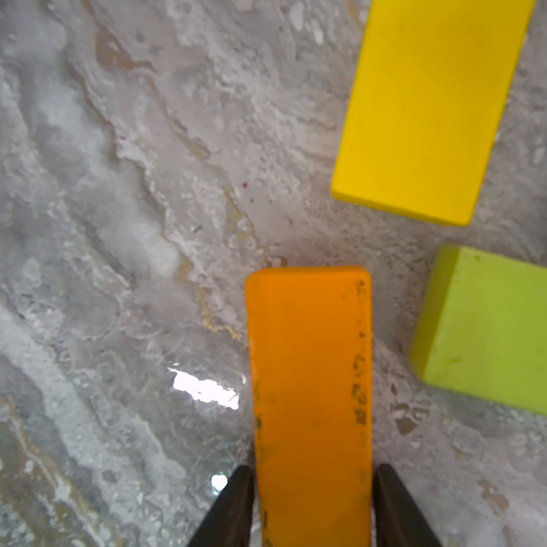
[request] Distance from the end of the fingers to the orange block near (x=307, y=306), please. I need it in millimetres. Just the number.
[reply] 52
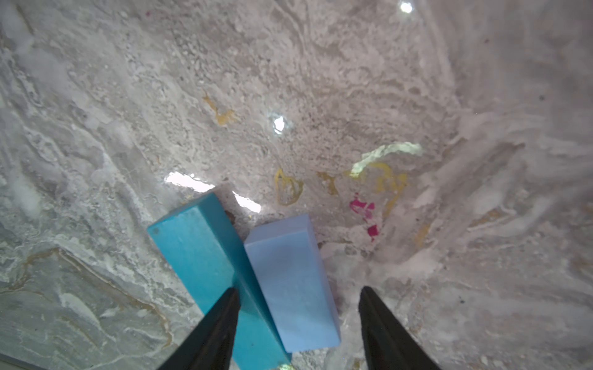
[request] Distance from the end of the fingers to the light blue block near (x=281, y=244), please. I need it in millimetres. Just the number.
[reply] 27
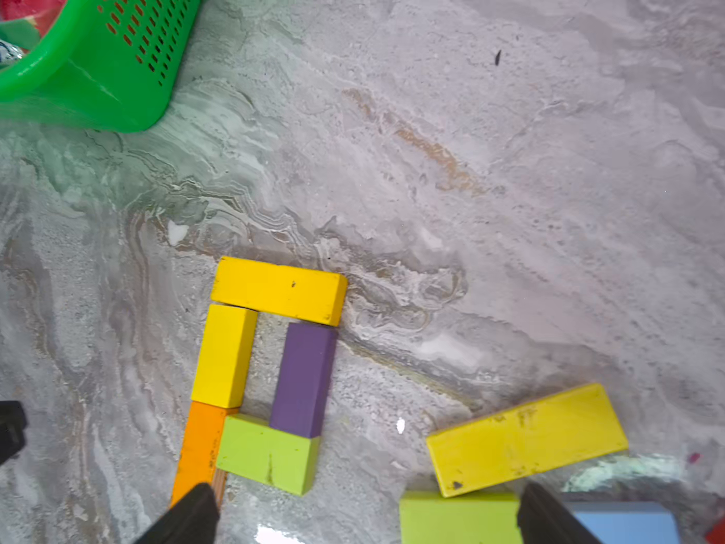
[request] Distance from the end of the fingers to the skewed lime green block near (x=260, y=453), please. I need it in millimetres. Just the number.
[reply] 102
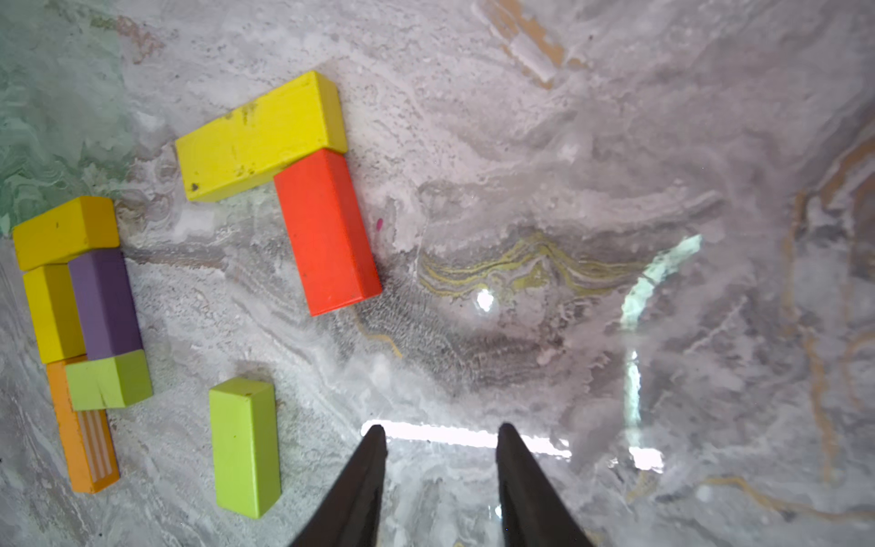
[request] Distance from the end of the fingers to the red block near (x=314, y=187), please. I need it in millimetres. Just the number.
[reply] 101
